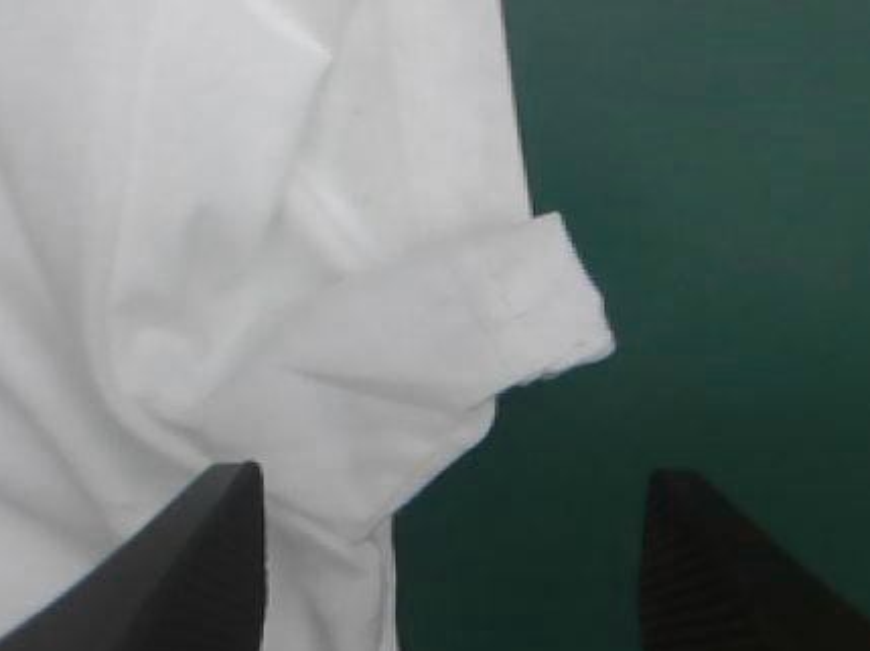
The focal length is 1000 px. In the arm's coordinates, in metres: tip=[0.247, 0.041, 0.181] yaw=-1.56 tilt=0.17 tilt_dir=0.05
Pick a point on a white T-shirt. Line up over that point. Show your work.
White T-shirt: at (165, 191)
Where the gripper would land: (453, 397)
Offset right in the image ≈ -0.056 m
Offset up in the image ≈ 0.033 m
Image right, in the arm's axes = (cos(yaw), sin(yaw)) = (cos(-1.56), sin(-1.56)) = (0.011, -1.000)
Image up, in the arm's axes = (-sin(yaw), cos(yaw)) = (1.000, 0.011)
Move = offset right * image right + offset up * image up = -0.056 * (0.011, -1.000) + 0.033 * (1.000, 0.011) = (0.032, 0.056) m
New position = tip + move = (0.247, 0.041) + (0.032, 0.056) = (0.279, 0.097) m
Distance to move = sqrt(0.032^2 + 0.056^2) = 0.064 m
Lined up already (within 0.02 m)? 0.064 >= 0.02, so no
